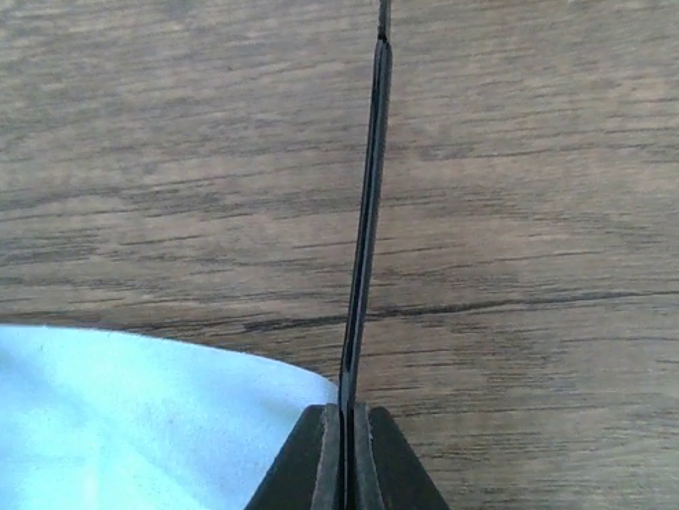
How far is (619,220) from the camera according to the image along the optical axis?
0.340 feet

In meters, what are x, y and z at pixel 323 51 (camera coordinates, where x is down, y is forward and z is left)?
(-0.045, 0.116, 0.004)

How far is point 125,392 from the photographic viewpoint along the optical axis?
113 millimetres

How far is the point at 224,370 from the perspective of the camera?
4.38 inches

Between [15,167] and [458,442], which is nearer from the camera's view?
[458,442]

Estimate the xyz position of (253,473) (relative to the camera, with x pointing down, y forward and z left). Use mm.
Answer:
(44, 108, 17)

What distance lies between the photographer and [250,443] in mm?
108

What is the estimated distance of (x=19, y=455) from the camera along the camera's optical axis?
0.12 m

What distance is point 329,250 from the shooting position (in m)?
0.11

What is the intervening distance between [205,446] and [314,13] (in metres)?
0.10

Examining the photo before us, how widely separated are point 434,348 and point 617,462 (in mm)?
39

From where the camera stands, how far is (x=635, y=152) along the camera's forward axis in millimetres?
104

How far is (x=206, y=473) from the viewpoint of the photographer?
0.11 meters

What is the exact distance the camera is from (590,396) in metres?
0.10

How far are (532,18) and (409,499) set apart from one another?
9.6 cm

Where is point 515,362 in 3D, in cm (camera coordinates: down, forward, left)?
(2.1, 10.4, -3.4)

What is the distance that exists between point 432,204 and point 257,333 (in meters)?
0.04

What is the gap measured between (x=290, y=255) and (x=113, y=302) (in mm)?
41

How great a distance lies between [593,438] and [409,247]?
5.0 cm
